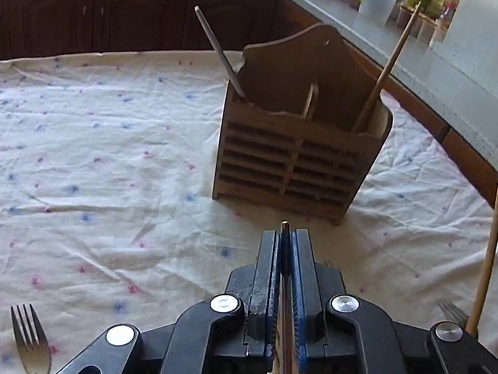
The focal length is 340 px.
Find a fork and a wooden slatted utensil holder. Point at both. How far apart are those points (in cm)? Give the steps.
Fork: at (30, 341), depth ≈ 16.8 cm
Wooden slatted utensil holder: at (302, 155), depth ≈ 31.1 cm
Gap in the image plane ≈ 24.8 cm
Depth gap = 31.1 - 16.8 = 14.3 cm
Straight-line distance = sqrt(gap in the image plane^2 + depth gap^2) = sqrt(24.8^2 + 14.3^2) = 28.6 cm
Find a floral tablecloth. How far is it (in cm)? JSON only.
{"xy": [51, 177], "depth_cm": 29.8}
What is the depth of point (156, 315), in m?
0.229
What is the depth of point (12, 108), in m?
0.359
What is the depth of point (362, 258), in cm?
33.2
